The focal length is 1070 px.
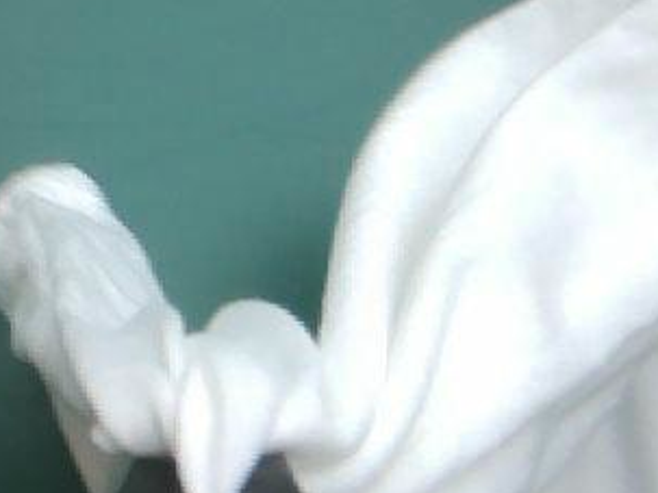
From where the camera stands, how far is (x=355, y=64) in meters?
0.367

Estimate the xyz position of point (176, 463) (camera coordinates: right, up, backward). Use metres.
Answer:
(-0.015, -0.022, -0.108)

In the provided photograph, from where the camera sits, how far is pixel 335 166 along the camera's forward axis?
0.358 metres

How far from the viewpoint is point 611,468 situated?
329mm

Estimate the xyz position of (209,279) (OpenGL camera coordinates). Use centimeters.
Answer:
(-3.8, -1.0, -34.1)

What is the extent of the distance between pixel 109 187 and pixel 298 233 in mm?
63

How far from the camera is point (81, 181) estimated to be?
33.8 centimetres

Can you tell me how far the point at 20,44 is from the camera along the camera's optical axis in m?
0.346

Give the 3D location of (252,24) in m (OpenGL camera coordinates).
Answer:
(-0.026, 0.075, -0.364)

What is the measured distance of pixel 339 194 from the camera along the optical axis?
0.356m

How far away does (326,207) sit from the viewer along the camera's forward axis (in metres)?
0.354

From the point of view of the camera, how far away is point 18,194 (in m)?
0.333

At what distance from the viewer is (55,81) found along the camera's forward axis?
1.134ft
